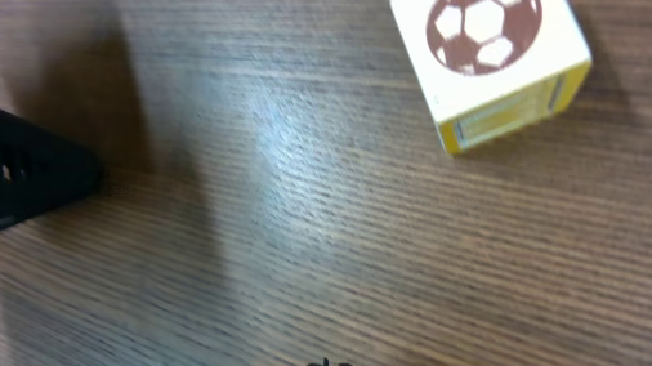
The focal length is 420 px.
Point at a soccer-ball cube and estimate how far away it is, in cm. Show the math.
Location: (481, 32)
Edges: (427, 37), (535, 37)
Apparent span = 535 - 427 = 108 px
True span ≈ 2.0 cm
Depth = focal length · true span / apparent span = 420 · 2.0 / 108 = 7.8 cm
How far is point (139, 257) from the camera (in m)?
0.148
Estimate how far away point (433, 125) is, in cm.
11.3
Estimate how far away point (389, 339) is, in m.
0.114
